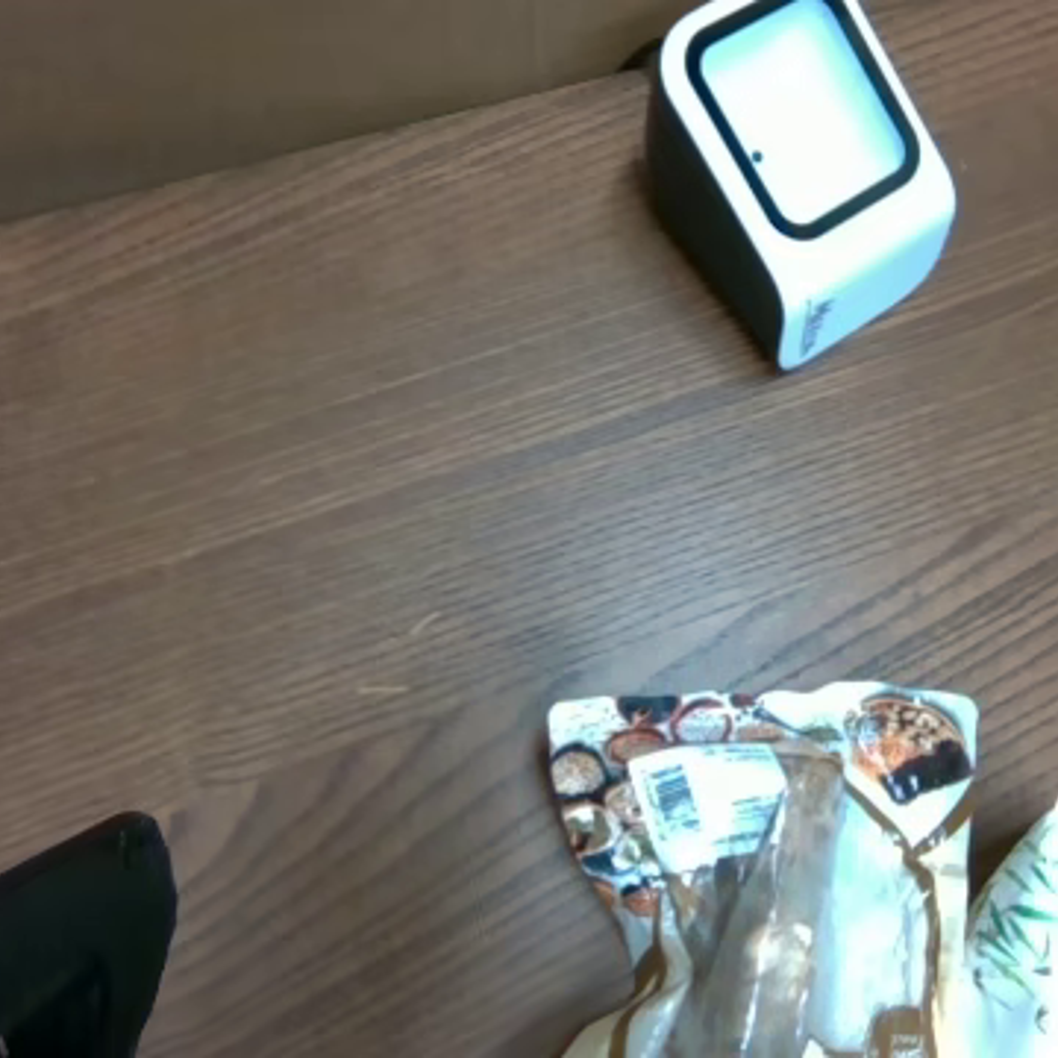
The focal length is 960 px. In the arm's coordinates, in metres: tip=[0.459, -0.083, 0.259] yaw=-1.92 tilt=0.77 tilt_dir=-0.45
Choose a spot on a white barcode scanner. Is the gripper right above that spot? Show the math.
White barcode scanner: pixel (792, 157)
Spot straight below the gripper: (587, 848)
Gap right in the picture ≈ 0.067 m
Gap up in the picture ≈ 0.243 m
Picture right, in the arm's axes = (cos(yaw), sin(yaw)) = (cos(-1.92), sin(-1.92)) = (-0.342, -0.940)
Picture up, in the arm's axes = (-sin(yaw), cos(yaw)) = (0.940, -0.342)
Move = gap right · picture right + gap up · picture up = 0.067 · (-0.342, -0.940) + 0.243 · (0.940, -0.342) = (0.206, -0.146) m
Target = tip + move = (0.459, -0.083) + (0.206, -0.146) = (0.665, -0.229) m
Distance to move = √(0.206² + (-0.146)²) = 0.252 m
Lined up (within 0.02 m)? 0.252 ≥ 0.02, so no
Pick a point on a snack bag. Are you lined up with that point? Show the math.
Snack bag: pixel (765, 812)
Spot straight below the gripper: (587, 848)
Gap right in the picture ≈ 0.058 m
Gap up in the picture ≈ 0.013 m
Picture right, in the arm's axes = (cos(yaw), sin(yaw)) = (cos(-1.92), sin(-1.92)) = (-0.342, -0.940)
Picture up, in the arm's axes = (-sin(yaw), cos(yaw)) = (0.940, -0.342)
Move = gap right · picture right + gap up · picture up = 0.058 · (-0.342, -0.940) + 0.013 · (0.940, -0.342) = (-0.008, -0.059) m
Target = tip + move = (0.459, -0.083) + (-0.008, -0.059) = (0.451, -0.142) m
Distance to move = √((-0.008)² + (-0.059)²) = 0.060 m
Lined up (within 0.02 m)? 0.060 ≥ 0.02, so no
